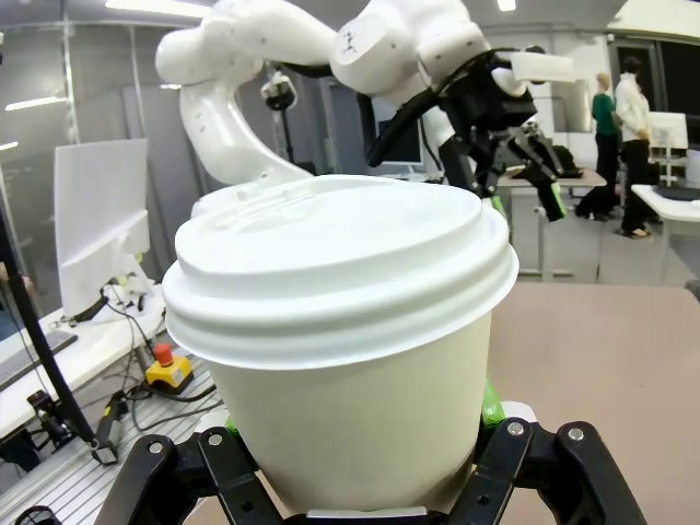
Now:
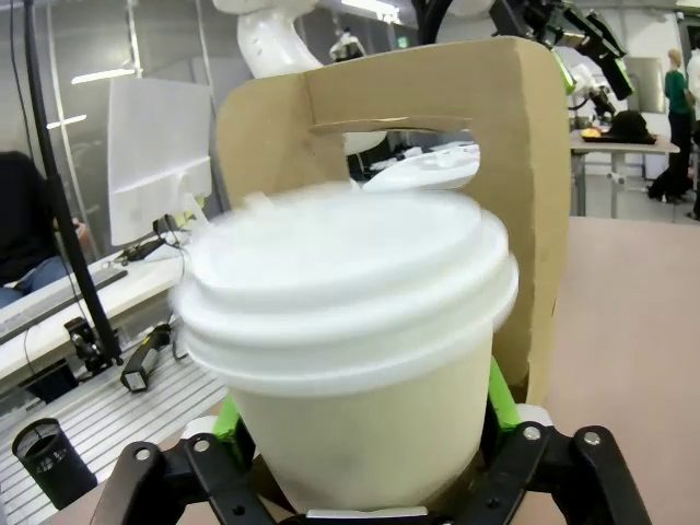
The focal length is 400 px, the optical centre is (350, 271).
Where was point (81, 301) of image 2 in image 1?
[39, 368]
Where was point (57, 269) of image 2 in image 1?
[7, 325]
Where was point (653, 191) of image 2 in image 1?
[580, 209]
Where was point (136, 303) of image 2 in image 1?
[93, 374]
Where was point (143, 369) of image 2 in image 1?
[111, 443]
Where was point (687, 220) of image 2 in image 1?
[615, 237]
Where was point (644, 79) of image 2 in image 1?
[571, 101]
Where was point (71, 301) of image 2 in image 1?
[29, 368]
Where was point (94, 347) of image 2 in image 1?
[59, 421]
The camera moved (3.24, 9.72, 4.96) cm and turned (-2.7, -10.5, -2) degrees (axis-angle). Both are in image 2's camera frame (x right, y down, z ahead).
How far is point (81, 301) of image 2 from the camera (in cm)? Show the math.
Same point in image 1: (39, 368)
Lens distortion: too large to triangulate
Estimated depth ≈ 76.6 cm
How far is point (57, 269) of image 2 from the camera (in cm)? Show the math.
Same point in image 1: (7, 325)
Lens distortion: too large to triangulate
Estimated depth ≈ 110.8 cm
